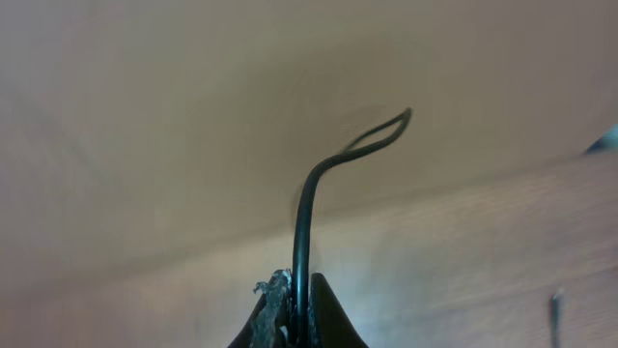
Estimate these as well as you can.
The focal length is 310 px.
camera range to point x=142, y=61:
23.9 centimetres
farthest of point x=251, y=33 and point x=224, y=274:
Point x=224, y=274
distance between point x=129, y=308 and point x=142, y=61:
41.5 centimetres
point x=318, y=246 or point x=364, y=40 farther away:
Point x=318, y=246
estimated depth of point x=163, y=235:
44.3 centimetres
